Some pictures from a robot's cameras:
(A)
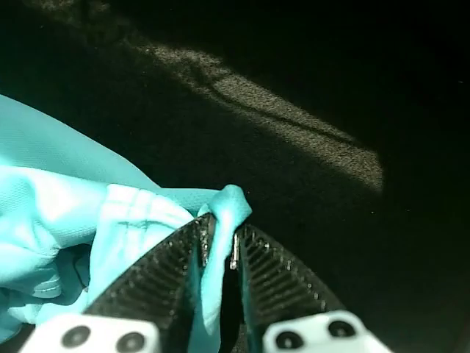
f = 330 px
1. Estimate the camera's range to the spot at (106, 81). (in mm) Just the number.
228
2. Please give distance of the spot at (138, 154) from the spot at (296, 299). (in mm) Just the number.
168
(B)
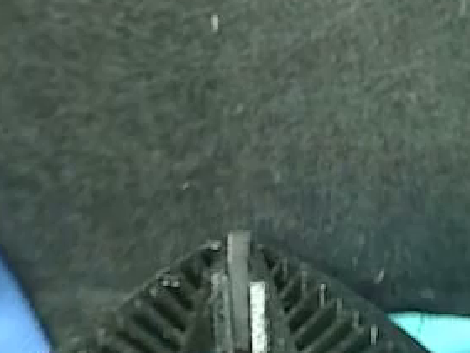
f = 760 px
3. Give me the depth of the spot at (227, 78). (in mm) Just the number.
125
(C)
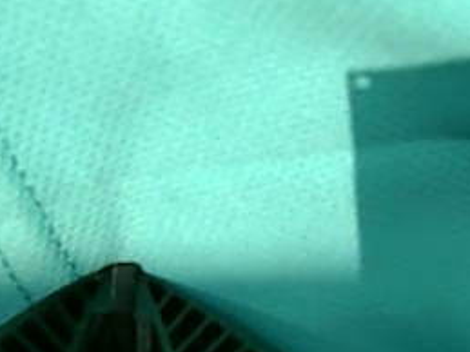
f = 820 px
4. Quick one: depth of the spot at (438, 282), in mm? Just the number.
130
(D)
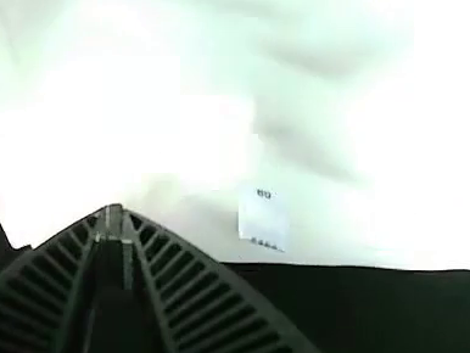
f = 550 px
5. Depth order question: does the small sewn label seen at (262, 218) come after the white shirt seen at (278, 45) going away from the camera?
Yes.
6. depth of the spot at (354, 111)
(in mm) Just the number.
164
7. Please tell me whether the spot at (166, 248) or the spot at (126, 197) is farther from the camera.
spot at (126, 197)
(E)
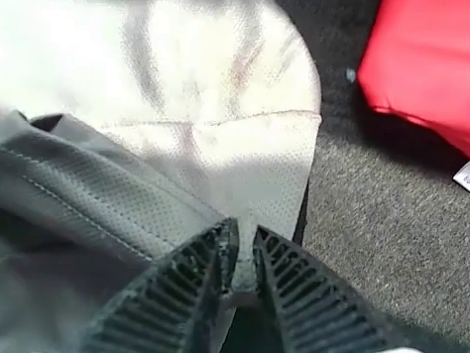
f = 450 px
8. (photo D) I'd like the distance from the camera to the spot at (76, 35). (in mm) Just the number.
137
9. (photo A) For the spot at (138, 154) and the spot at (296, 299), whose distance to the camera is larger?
spot at (138, 154)
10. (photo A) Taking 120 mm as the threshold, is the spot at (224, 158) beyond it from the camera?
Yes.
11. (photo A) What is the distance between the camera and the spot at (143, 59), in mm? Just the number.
228
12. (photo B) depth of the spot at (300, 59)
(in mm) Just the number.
123
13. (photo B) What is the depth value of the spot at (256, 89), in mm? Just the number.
126
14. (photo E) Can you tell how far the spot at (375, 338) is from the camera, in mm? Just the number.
87
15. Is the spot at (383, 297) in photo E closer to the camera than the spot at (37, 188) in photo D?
No.
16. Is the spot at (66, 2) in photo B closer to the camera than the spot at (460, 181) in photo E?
Yes.
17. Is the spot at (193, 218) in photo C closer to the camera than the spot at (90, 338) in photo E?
No.
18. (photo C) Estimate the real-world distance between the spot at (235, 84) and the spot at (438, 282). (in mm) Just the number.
45
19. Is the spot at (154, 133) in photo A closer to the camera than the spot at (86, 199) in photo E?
No.
